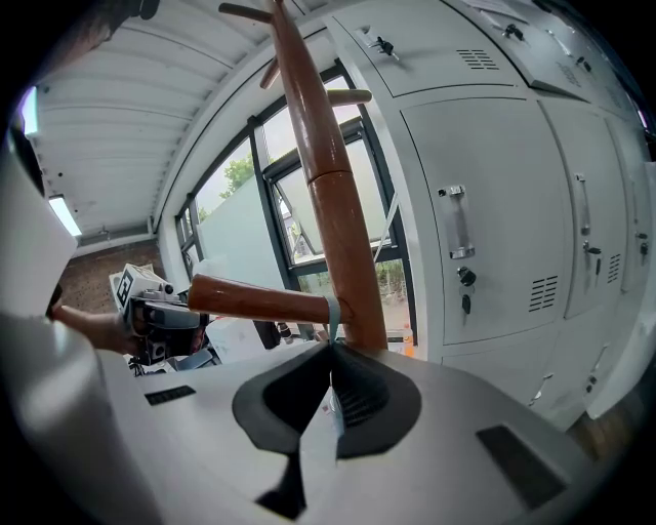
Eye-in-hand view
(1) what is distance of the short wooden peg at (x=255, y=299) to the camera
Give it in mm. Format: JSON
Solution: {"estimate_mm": 84}
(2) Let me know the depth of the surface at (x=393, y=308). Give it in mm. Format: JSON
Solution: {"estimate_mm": 1142}
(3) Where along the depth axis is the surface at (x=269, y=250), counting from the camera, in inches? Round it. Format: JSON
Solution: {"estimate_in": 55}
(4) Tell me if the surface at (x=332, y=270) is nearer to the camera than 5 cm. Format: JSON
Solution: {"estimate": false}
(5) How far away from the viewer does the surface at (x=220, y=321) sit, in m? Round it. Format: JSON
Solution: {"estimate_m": 1.03}
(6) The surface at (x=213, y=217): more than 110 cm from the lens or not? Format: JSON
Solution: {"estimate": true}
